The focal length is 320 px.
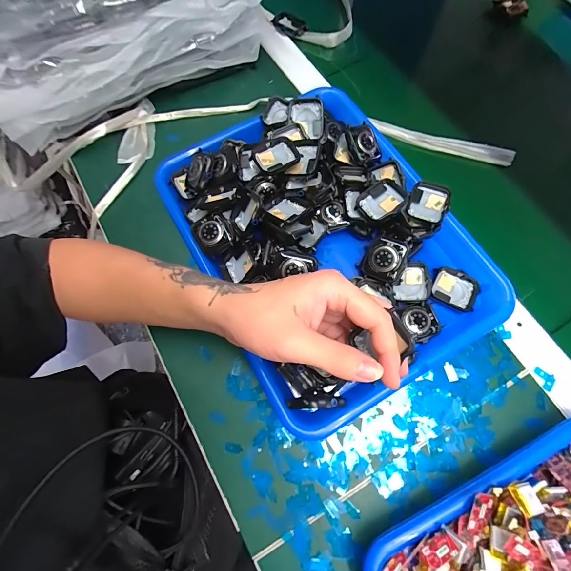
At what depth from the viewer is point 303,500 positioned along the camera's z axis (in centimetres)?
27.8

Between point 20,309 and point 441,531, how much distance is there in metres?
0.388

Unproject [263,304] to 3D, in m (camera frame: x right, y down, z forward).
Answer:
(-0.015, 0.013, 0.210)

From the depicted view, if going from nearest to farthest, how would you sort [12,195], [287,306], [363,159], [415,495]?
[287,306] → [415,495] → [363,159] → [12,195]

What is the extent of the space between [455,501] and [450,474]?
0.119 feet

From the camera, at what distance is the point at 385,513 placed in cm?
27.3

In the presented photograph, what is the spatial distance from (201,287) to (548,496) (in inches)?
12.02

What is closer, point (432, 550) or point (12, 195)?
point (432, 550)

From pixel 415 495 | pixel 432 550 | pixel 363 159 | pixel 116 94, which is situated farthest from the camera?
pixel 116 94

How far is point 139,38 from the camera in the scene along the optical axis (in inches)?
14.01

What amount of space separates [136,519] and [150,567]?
0.149 feet

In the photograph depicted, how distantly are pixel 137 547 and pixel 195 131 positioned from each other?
480 millimetres

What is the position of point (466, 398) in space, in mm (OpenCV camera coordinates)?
(168, 105, 295)

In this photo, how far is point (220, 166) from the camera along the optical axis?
33.5 centimetres

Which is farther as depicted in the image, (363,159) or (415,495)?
(363,159)

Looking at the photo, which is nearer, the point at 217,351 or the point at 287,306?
the point at 287,306

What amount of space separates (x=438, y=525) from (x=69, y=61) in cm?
57.7

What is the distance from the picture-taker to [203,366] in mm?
320

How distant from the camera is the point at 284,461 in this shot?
287 millimetres

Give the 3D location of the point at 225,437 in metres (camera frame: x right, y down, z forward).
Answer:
(-0.056, 0.142, 0.297)

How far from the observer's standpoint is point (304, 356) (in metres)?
0.197

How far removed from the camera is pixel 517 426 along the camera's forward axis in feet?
0.949

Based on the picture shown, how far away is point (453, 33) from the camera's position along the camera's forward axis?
3.918 feet
